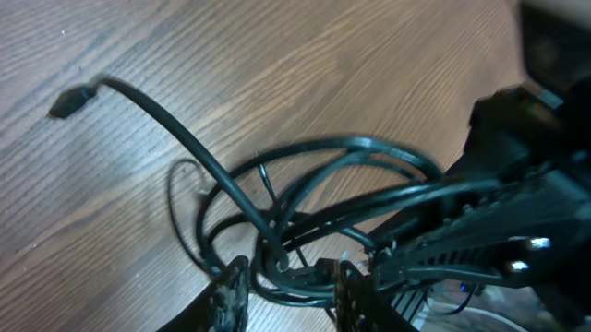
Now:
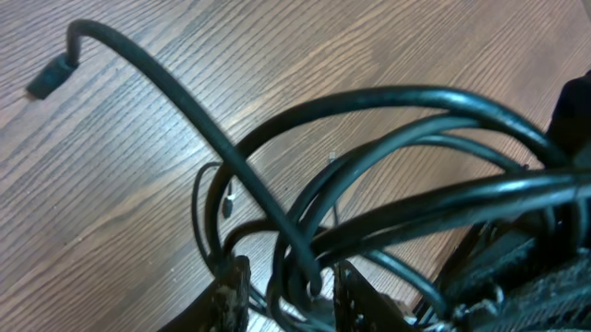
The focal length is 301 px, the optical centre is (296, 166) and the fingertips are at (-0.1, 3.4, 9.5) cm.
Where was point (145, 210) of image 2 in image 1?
[109, 213]
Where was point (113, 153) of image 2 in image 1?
[74, 154]
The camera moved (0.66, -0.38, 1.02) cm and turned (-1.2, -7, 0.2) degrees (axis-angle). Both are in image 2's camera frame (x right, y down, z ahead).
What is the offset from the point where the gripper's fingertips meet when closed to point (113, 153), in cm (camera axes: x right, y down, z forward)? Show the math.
Match in image 1: (74, 154)
Lens distortion: small
Without the rotation = (74, 154) rotated by (1.2, 7, -0.2) degrees = (126, 149)
Shift in x = 126 - 113 = 13 px
Pixels from centre = 126 - 296 = -170 px
Depth = (focal length * move right - pixels from centre * move ahead) / shift = (301 * 0.66 - (-170) * 1.02) / 13 = (198.66 - (-173.4)) / 13 = 372.06 / 13 = 28.6 cm
Right of the camera ≈ -17.6 cm
Down from the camera ≈ -1.3 cm
Offset = (right, down, depth) - fingertips = (-17.6, -1.3, 28.6) - (-0.1, 3.4, 9.5) = (-17.5, -4.7, 19.1) cm
Is that point where the fingertips would close? no
